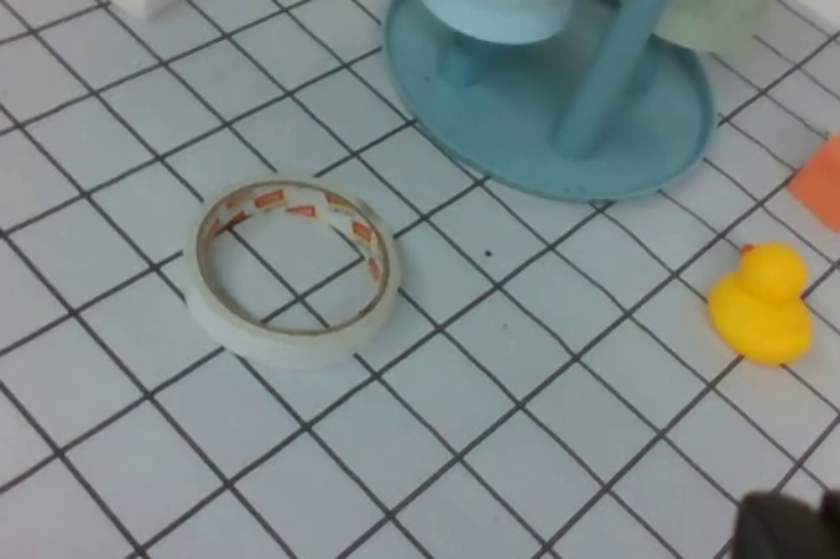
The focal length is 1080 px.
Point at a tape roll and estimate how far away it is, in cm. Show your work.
Position in the image: (305, 197)
Opposite edges: (188, 273), (400, 273)
Apparent size = 400 - 188 = 212 px
Physical size: about 9.2 cm
Depth = focal length * physical size / apparent size = 1080 * 9.2 / 212 = 46.9 cm
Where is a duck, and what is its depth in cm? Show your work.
Position in the image: (760, 314)
Opposite edges: (752, 246), (765, 364)
Apparent size = sqrt((765 - 752)^2 + (364 - 246)^2) = 119 px
Physical size: about 5.5 cm
Depth = focal length * physical size / apparent size = 1080 * 5.5 / 119 = 49.9 cm
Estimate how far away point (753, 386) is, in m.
0.505
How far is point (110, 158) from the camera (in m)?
0.488
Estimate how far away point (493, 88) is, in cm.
57.6
